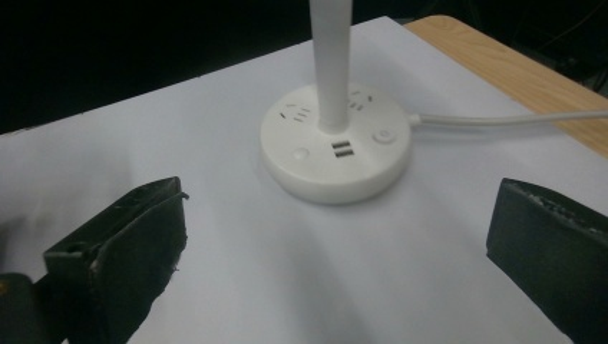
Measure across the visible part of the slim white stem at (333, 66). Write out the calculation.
Real size: about 2.1 cm
Endpoints: (316, 66), (349, 66)
Size in pixels = 349 - 316 = 33 px
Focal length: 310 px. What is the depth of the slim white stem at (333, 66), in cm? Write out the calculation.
Depth = focal length * real size / size in pixels = 310 * 2.1 / 33 = 19.7 cm
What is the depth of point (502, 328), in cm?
16.9
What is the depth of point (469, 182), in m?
0.229
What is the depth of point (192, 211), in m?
0.234
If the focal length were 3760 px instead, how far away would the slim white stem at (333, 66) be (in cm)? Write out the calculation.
Depth = focal length * real size / size in pixels = 3760 * 2.1 / 33 = 239.3 cm
